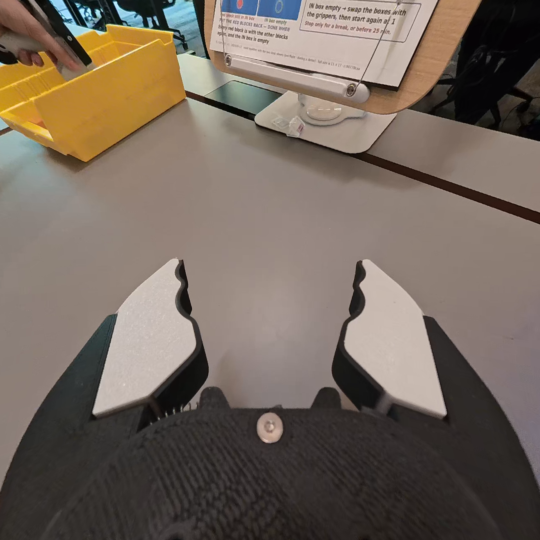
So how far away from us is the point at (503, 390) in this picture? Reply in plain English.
The depth of the point at (503, 390) is 0.187 metres.

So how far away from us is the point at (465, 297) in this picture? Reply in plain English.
The depth of the point at (465, 297) is 0.228 metres.

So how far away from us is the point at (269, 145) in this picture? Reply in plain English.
The depth of the point at (269, 145) is 0.392 metres.

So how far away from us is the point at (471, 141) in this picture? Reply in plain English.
The depth of the point at (471, 141) is 0.352 metres.

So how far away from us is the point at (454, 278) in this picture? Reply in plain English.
The depth of the point at (454, 278) is 0.240 metres.

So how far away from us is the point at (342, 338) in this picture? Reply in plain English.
The depth of the point at (342, 338) is 0.077 metres.

